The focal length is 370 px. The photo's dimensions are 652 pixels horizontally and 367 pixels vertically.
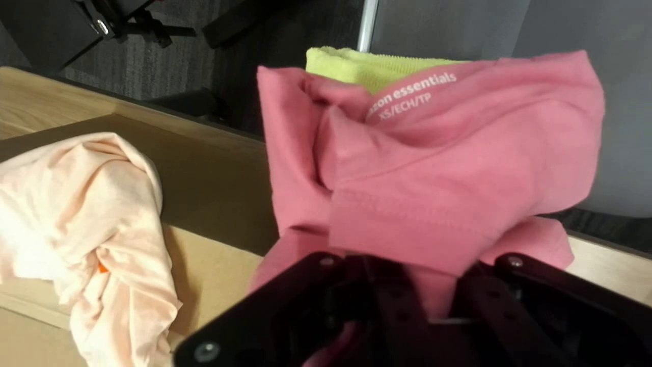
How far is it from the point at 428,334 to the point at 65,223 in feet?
1.407

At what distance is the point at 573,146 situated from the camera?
0.428 feet

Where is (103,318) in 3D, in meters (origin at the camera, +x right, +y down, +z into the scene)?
(-0.238, 0.141, 0.397)

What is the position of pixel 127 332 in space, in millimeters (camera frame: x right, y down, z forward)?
(-214, 157, 400)

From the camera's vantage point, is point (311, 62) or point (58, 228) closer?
point (311, 62)

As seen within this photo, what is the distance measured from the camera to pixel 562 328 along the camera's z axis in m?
0.105

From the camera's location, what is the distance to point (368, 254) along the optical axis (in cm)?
12.5

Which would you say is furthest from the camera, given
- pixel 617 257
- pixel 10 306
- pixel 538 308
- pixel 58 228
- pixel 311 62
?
pixel 617 257

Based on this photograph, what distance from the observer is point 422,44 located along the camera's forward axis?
0.225m

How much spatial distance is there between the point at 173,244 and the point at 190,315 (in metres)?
0.095

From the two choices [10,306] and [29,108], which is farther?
[29,108]

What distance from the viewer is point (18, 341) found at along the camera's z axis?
1.697 feet

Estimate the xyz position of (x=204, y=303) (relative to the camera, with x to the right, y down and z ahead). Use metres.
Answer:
(-0.143, 0.137, 0.434)

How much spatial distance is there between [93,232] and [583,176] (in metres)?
0.414

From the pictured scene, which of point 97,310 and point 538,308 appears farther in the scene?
point 97,310

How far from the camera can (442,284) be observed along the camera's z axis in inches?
4.46

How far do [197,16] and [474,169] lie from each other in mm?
1408

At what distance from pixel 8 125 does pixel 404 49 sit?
2.678 feet

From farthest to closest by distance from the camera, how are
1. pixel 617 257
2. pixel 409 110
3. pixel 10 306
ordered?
1. pixel 617 257
2. pixel 10 306
3. pixel 409 110

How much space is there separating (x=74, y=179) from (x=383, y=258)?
1.278 ft

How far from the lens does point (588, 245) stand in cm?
60.0

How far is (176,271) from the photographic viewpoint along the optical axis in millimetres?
424

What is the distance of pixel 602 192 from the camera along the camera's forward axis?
0.712 meters
